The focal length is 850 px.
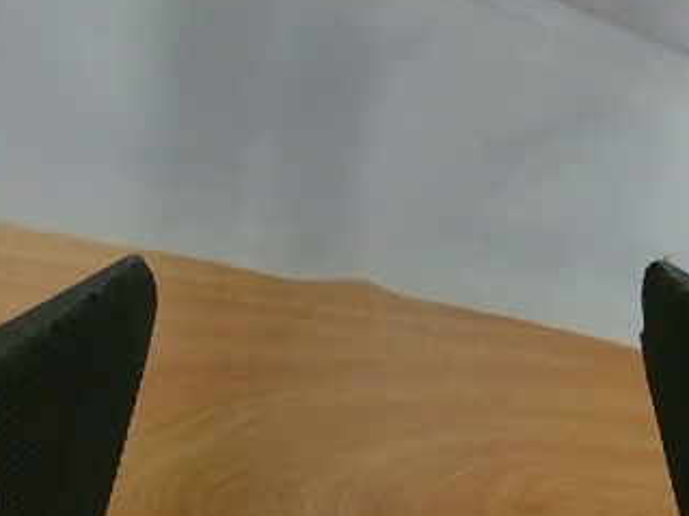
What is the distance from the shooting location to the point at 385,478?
28.5 centimetres

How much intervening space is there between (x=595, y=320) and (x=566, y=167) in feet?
0.178

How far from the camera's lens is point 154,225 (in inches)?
9.78

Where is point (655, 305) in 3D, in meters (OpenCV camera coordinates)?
(0.052, 0.008, 0.139)

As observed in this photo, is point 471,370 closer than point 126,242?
No

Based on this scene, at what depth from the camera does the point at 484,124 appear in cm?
25.1

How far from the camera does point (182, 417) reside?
26.8 centimetres

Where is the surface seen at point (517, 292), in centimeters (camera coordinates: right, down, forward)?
(5.6, 1.1, 27.1)

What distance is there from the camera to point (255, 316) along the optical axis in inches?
10.31

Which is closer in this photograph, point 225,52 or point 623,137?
point 225,52

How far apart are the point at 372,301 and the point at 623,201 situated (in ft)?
0.284

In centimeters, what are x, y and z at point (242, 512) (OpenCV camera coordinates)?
(-3.2, 8.1, 28.1)

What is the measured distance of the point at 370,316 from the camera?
0.267m

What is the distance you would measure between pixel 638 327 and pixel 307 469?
119 millimetres

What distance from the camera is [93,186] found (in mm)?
243

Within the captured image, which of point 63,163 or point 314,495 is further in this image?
point 314,495

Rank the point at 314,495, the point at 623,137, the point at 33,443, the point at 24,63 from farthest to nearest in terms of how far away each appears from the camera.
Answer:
1. the point at 314,495
2. the point at 623,137
3. the point at 24,63
4. the point at 33,443

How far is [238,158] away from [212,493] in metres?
0.108

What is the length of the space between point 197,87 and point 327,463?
0.415ft

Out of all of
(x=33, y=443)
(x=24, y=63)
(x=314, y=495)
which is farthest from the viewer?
(x=314, y=495)

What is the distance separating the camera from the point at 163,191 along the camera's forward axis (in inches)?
9.67

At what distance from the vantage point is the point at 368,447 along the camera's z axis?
281 millimetres

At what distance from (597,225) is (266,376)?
115mm
